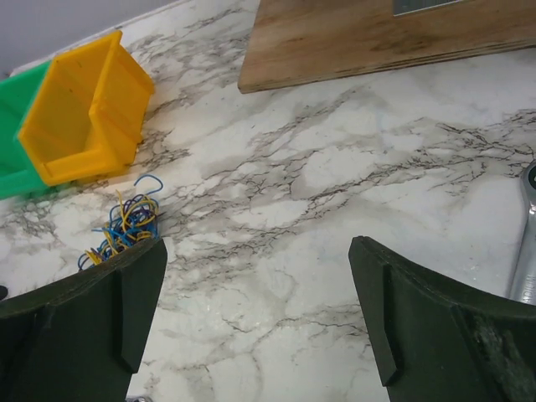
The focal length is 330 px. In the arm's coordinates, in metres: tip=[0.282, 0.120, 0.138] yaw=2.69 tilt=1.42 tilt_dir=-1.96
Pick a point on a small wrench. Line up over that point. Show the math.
Small wrench: at (520, 295)
Going straight down, the gripper lands at: (325, 305)
Offset right in the picture ≈ 0.125 m
Offset up in the picture ≈ -0.007 m (measured parallel to the ground, though from here the point appears above the landing spot)
Picture right, in the arm's axes = (cos(yaw), sin(yaw)) = (cos(2.69), sin(2.69)) = (-0.900, 0.436)
Picture up, in the arm's axes = (-sin(yaw), cos(yaw)) = (-0.436, -0.900)
Move = offset right × picture right + offset up × picture up = 0.125 × (-0.900, 0.436) + (-0.007) × (-0.436, -0.900) = (-0.109, 0.061) m
Target = tip + move = (0.282, 0.120) + (-0.109, 0.061) = (0.173, 0.181) m
Length of the move = √((-0.109)² + 0.061²) = 0.125 m
Lined up before moving (within 0.02 m)? 0.125 ≥ 0.02, so no
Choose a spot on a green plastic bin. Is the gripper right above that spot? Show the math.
Green plastic bin: at (19, 176)
Going straight down, the gripper lands at: (325, 305)
Offset right in the picture ≈ -0.368 m
Offset up in the picture ≈ 0.186 m
Picture right, in the arm's axes = (cos(yaw), sin(yaw)) = (cos(2.69), sin(2.69)) = (-0.900, 0.436)
Picture up, in the arm's axes = (-sin(yaw), cos(yaw)) = (-0.436, -0.900)
Move = offset right × picture right + offset up × picture up = -0.368 × (-0.900, 0.436) + 0.186 × (-0.436, -0.900) = (0.250, -0.328) m
Target = tip + move = (0.282, 0.120) + (0.250, -0.328) = (0.532, -0.208) m
Length of the move = √(0.250² + (-0.328)²) = 0.412 m
Lined up (within 0.02 m)? 0.412 ≥ 0.02, so no
